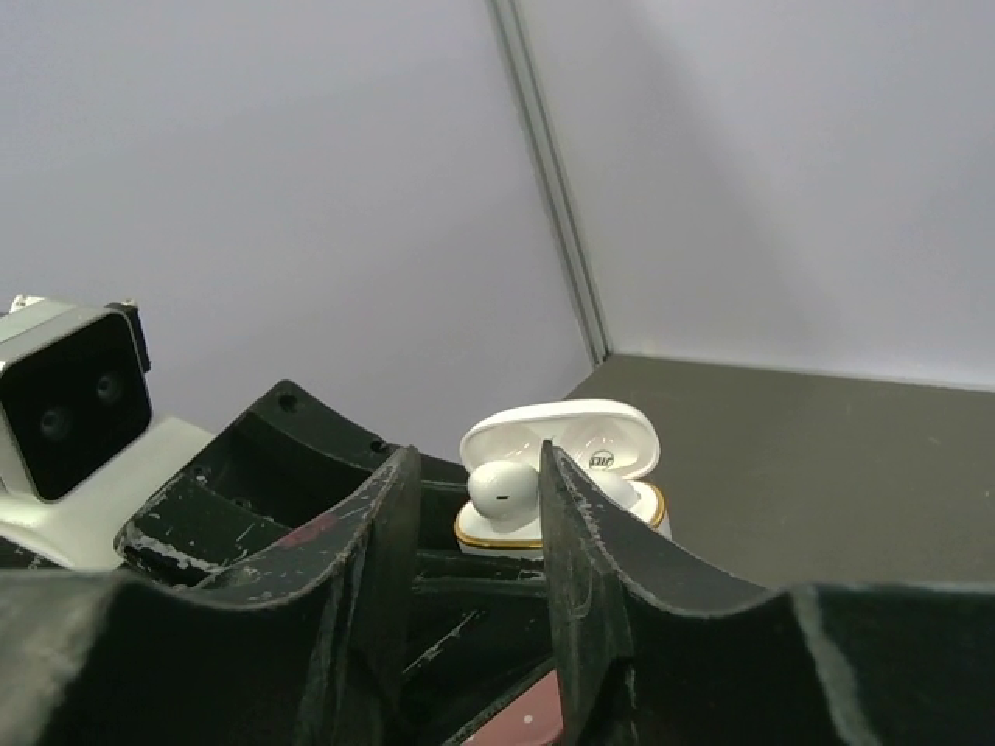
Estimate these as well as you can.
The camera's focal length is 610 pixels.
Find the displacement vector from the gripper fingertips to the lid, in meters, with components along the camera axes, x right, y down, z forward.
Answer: (0.032, -0.005, 0.008)
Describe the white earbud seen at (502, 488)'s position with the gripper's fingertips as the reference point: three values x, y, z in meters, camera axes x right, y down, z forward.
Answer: (0.005, 0.008, 0.005)
